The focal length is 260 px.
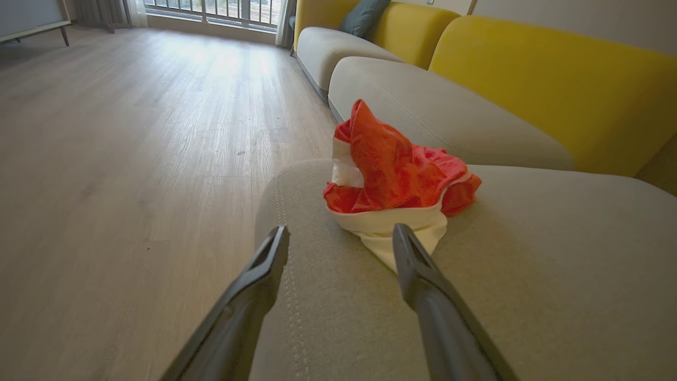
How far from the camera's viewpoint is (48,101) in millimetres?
1136

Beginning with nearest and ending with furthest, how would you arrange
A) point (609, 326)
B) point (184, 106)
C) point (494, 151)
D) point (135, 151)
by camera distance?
point (609, 326)
point (494, 151)
point (135, 151)
point (184, 106)

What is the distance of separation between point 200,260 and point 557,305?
68.3 centimetres

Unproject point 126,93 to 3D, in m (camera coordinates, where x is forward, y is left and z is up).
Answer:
(1.333, 1.108, 0.503)

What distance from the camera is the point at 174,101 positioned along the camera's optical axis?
4.417ft

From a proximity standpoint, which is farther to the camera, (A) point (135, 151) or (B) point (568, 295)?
(A) point (135, 151)

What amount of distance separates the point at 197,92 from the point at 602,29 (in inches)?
79.70

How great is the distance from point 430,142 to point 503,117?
1.238ft

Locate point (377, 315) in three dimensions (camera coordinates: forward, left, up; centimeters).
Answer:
(21.5, -3.3, -10.4)

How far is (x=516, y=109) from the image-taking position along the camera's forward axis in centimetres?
103.0

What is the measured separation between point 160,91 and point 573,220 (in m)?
1.792

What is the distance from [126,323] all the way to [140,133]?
843 mm

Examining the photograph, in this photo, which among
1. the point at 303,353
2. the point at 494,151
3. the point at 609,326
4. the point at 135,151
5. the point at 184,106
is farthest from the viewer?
the point at 184,106

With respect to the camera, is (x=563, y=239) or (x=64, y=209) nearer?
(x=563, y=239)

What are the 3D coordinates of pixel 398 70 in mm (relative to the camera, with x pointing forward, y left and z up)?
(1213, -283, 553)

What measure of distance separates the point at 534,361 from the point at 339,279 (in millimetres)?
169

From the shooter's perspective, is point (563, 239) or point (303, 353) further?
point (563, 239)

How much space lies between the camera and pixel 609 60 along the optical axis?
783 mm

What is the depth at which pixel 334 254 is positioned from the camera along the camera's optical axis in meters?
0.267

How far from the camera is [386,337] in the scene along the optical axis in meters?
0.201

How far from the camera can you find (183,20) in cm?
278.1

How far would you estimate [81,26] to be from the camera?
92.48 inches

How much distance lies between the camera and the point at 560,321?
231 millimetres
